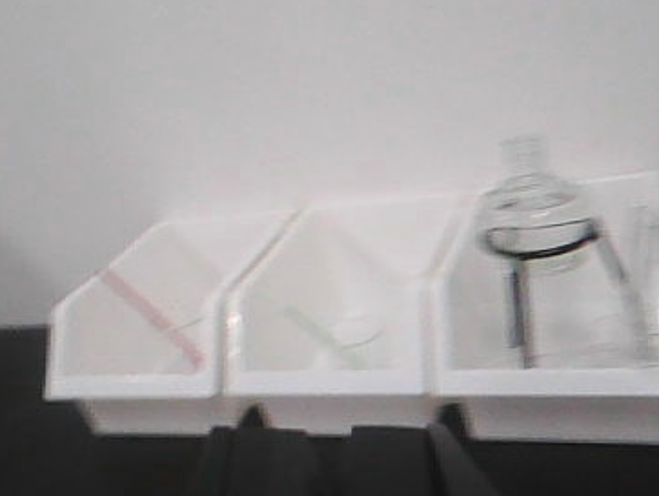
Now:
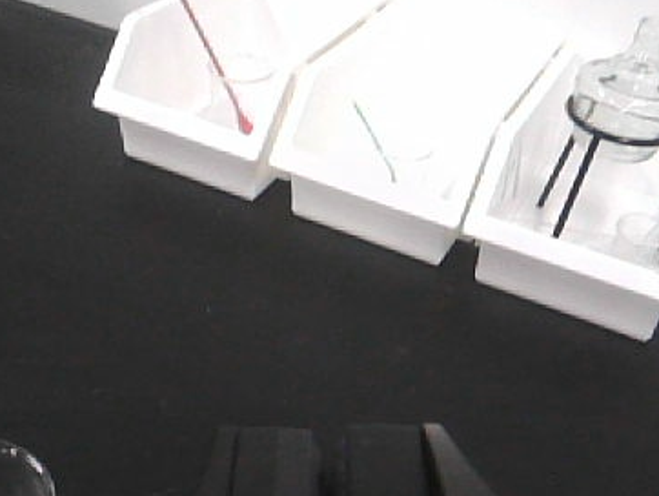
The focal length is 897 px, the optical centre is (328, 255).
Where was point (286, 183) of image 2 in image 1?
[256, 409]
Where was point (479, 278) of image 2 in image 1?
[479, 436]
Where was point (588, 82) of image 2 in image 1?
[490, 214]
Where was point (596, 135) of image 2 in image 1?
[521, 258]
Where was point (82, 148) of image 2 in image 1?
[53, 445]
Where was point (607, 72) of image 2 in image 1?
[504, 198]
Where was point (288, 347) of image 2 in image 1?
out of view
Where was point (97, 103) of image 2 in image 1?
[48, 394]
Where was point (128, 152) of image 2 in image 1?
[97, 431]
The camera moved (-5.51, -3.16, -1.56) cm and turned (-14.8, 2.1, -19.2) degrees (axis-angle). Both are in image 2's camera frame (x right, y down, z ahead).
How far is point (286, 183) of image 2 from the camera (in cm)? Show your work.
In image 1: (256, 409)
Lens distortion: small
With the camera's turn undone = (256, 409) rotated by (14.8, -2.1, 19.2) degrees = (216, 142)
Shift in x = 216 - 286 = -70 px
Pixels from centre = 216 - 328 = -112 px
Depth = (focal length * move right - pixels from centre * move ahead) / shift = (897 * (-5.51) - (-112) * (-1.56)) / (-70) = (-4942.47 - 174.72) / (-70) = -5117.19 / (-70) = 73.1 cm
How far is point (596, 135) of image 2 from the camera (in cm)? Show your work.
In image 1: (521, 258)
Lens distortion: small
With the camera's turn undone = (521, 258) rotated by (14.8, -2.1, 19.2) degrees = (519, 87)
Shift in x = 519 - 596 = -77 px
Pixels from centre = 519 - 328 = 191 px
Depth = (focal length * move right - pixels from centre * move ahead) / shift = (897 * (-5.51) - 191 * (-1.56)) / (-77) = (-4942.47 - (-297.96)) / (-77) = -4644.51 / (-77) = 60.3 cm
